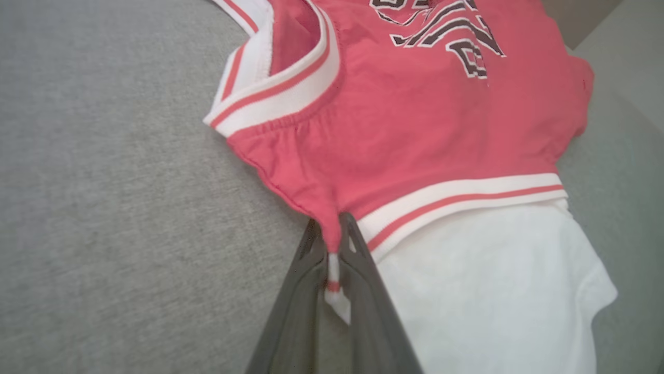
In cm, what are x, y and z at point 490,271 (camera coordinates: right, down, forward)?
(7.1, 3.3, 11.2)

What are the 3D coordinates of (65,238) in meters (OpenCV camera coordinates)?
(-0.089, 0.013, 0.080)

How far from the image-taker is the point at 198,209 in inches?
3.81

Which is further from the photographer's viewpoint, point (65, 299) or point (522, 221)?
point (522, 221)

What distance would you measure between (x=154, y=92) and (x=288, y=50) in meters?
0.068

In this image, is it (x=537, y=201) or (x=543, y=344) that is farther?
(x=537, y=201)

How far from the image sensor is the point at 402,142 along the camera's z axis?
0.129 m

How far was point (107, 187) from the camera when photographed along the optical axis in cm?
9.1

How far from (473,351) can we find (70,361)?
0.135m

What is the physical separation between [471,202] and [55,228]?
167 mm

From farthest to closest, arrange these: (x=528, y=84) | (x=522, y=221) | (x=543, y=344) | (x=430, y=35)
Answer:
(x=528, y=84) > (x=430, y=35) > (x=522, y=221) > (x=543, y=344)

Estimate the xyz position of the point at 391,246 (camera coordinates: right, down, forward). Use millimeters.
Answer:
(25, 20, 105)

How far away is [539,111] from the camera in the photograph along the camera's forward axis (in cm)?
17.4

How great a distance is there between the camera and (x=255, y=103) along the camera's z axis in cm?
11.0

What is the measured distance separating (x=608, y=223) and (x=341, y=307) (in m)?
0.217

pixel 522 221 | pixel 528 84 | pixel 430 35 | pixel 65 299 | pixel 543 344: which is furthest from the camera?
pixel 528 84

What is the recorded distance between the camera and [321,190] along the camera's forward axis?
100 millimetres

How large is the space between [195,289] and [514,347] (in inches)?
4.96

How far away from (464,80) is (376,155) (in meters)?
0.080

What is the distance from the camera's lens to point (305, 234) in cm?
9.3

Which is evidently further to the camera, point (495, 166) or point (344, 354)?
point (495, 166)

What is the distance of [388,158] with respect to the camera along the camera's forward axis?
4.88 inches

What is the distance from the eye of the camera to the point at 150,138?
0.345 feet
